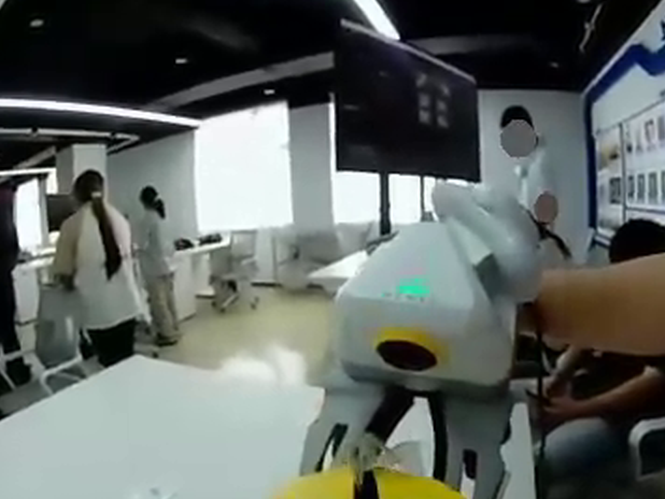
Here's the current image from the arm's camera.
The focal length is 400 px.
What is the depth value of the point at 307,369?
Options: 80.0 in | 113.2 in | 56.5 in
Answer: 113.2 in
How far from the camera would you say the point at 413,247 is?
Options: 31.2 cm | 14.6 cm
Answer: 14.6 cm
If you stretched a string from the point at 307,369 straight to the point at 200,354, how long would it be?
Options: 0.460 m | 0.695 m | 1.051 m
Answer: 1.051 m
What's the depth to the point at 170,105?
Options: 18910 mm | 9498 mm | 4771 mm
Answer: 4771 mm
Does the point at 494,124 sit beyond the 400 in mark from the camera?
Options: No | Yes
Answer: No
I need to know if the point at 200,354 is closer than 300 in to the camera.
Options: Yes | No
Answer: Yes
